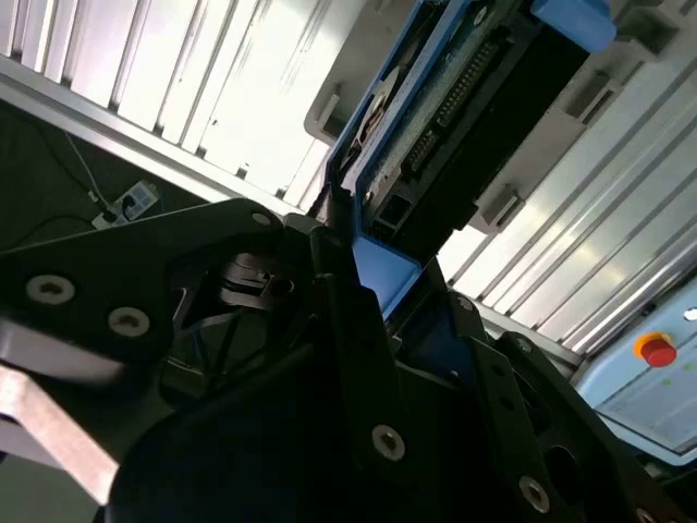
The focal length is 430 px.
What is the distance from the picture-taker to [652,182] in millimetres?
397

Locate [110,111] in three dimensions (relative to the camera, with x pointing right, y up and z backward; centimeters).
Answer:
(-20.3, 12.7, -36.9)

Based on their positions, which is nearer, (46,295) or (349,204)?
(46,295)

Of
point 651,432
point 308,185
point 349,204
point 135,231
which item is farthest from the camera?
point 651,432

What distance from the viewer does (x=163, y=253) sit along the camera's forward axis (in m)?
0.08

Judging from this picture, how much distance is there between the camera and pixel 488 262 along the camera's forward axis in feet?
1.46

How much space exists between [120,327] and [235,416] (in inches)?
0.86

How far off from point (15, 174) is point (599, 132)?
1.50 metres

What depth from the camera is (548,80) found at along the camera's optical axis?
0.315 feet

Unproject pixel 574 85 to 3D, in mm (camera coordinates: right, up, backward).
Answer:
(185, 141, -347)

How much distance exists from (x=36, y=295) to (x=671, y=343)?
1.833 feet

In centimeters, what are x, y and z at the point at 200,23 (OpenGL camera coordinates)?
(-11.4, 18.5, -33.5)

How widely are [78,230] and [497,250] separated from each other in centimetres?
135.3

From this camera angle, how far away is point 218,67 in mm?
352

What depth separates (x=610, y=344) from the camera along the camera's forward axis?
18.64 inches

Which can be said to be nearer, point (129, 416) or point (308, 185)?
point (129, 416)

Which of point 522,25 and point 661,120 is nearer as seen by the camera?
point 522,25

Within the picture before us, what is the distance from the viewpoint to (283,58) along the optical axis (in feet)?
1.14

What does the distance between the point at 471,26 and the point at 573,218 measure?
359 millimetres

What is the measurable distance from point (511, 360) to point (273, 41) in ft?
1.05

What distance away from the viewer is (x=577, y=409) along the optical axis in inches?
3.87

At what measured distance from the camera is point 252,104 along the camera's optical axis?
367 mm

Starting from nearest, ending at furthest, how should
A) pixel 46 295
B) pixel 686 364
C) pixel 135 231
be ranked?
1. pixel 46 295
2. pixel 135 231
3. pixel 686 364
